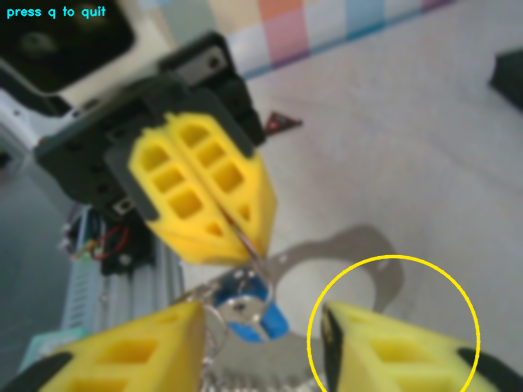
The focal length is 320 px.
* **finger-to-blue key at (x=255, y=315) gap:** 33 mm
